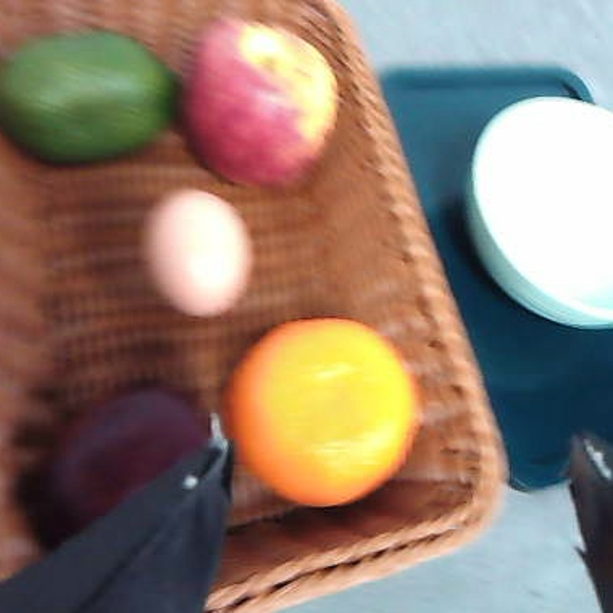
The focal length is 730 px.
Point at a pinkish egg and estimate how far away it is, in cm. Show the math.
Position in the image: (197, 252)
Edge pixels: (198, 191), (198, 315)
Size in pixels = 315 - 191 = 124 px
Real size: about 5.8 cm
Depth = focal length * real size / size in pixels = 730 * 5.8 / 124 = 34.1 cm
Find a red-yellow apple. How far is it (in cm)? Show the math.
Position in the image: (260, 99)
Edge pixels: (225, 176), (288, 33)
Size in pixels = sqrt((288 - 225)^2 + (176 - 33)^2) = 156 px
Real size: about 7.6 cm
Depth = focal length * real size / size in pixels = 730 * 7.6 / 156 = 35.6 cm
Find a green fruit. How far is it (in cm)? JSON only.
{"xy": [83, 94], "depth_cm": 32.0}
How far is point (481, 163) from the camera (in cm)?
38.9
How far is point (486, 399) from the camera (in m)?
0.391
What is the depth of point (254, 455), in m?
0.289
